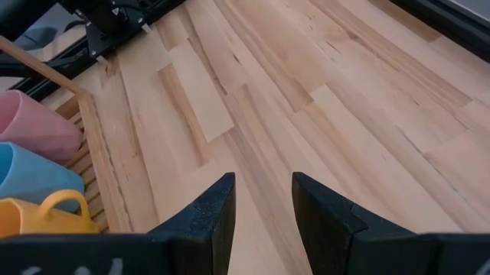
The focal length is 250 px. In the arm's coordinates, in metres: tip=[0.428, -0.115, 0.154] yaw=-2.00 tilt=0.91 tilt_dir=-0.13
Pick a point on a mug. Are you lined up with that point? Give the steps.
Mug: pixel (34, 127)
Going straight down, the gripper lands at: (312, 232)
Error right in the picture ≈ -0.337 m
Error up in the picture ≈ 0.135 m
Picture right, in the arm's axes = (cos(yaw), sin(yaw)) = (cos(-2.00), sin(-2.00)) = (-0.416, -0.909)
Picture up, in the arm's axes = (-sin(yaw), cos(yaw)) = (0.909, -0.416)
Move = error right × picture right + error up × picture up = -0.337 × (-0.416, -0.909) + 0.135 × (0.909, -0.416) = (0.263, 0.250) m
Goal = tip + move = (0.428, -0.115) + (0.263, 0.250) = (0.691, 0.135) m
Distance to move = √(0.263² + 0.250²) = 0.363 m
Lined up (within 0.02 m)? 0.363 ≥ 0.02, so no
